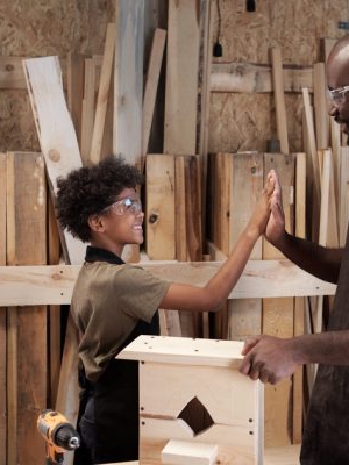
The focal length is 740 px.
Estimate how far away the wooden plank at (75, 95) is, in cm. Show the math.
Endpoints: (80, 54), (77, 137)
Physical size: about 39.2 cm
Size in pixels = sqrt((80 - 77)^2 + (137 - 54)^2) = 83 px
Distance from the camera = focal length * physical size / size in pixels = 740 * 39.2 / 83 = 349.5 cm
